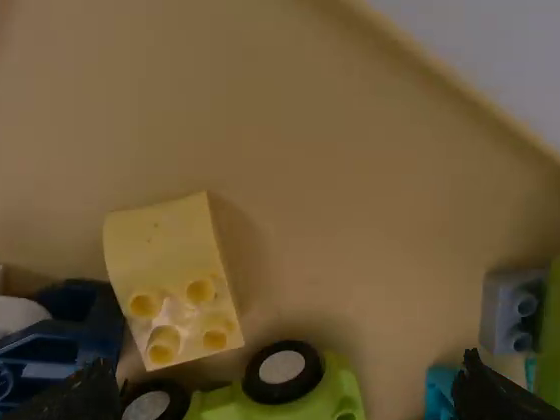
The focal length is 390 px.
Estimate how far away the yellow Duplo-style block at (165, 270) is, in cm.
12.6
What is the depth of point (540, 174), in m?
0.147
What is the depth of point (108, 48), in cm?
11.5
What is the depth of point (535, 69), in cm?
13.4
